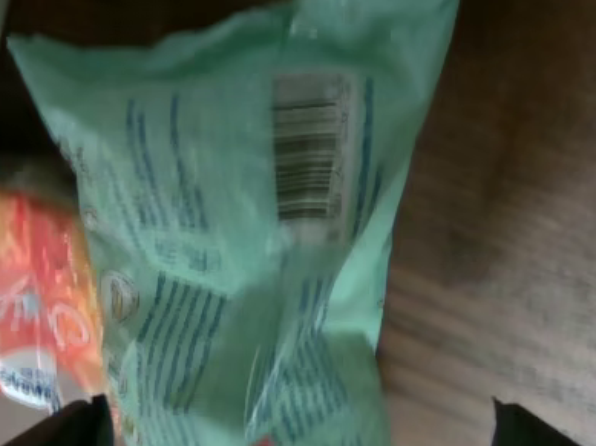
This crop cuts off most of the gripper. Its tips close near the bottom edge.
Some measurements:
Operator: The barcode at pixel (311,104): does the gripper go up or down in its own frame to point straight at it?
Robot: up
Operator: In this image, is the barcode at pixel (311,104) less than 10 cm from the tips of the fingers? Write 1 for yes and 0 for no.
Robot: 1
